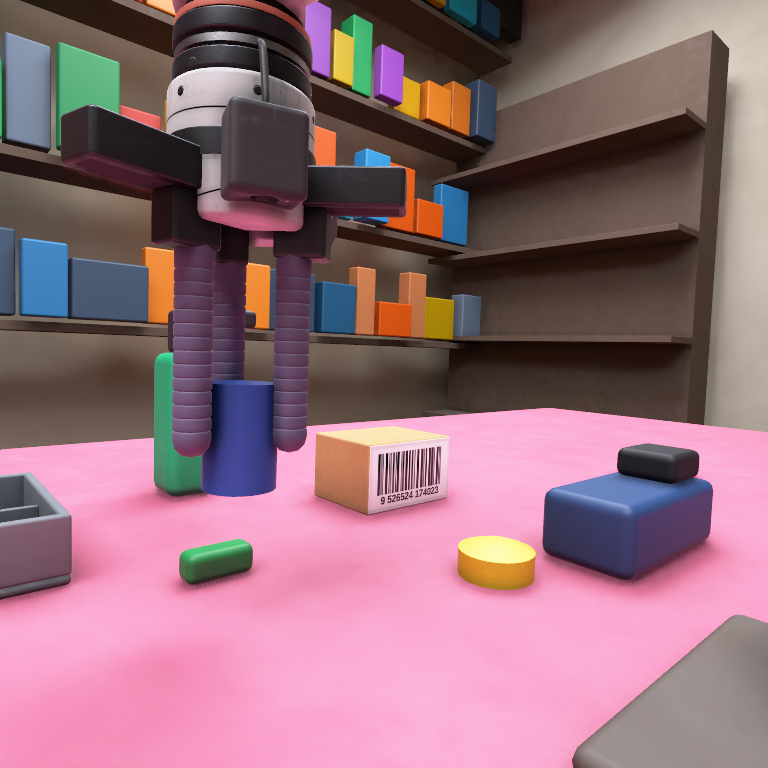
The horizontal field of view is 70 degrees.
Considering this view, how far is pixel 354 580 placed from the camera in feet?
1.089

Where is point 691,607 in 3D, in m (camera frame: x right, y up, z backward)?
(0.173, -0.126, -0.311)

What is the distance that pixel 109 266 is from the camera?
82.22 inches

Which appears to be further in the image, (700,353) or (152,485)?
(700,353)

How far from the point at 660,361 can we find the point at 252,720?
292.1 cm

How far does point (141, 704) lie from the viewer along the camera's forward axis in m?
0.212

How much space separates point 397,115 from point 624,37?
4.852 feet

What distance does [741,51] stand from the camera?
2.810 meters

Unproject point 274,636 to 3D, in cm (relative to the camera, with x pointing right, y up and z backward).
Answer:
(-5.2, -12.1, -26.5)

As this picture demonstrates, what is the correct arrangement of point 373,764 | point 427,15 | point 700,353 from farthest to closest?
1. point 427,15
2. point 700,353
3. point 373,764

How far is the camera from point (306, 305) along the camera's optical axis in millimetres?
263

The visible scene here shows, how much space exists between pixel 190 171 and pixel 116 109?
88.82 inches

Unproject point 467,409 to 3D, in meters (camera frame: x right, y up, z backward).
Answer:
(0.557, -0.170, -3.687)

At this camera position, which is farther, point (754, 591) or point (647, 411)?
point (647, 411)

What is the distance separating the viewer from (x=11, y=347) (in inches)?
90.29

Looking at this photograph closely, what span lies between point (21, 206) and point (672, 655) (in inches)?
107.89

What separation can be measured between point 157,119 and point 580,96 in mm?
2222

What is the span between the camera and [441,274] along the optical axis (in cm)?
394.8

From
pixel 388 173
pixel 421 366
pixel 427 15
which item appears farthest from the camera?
pixel 421 366

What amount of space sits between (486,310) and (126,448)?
3.055m

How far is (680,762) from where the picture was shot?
0.174 meters

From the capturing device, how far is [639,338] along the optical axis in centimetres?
258.3
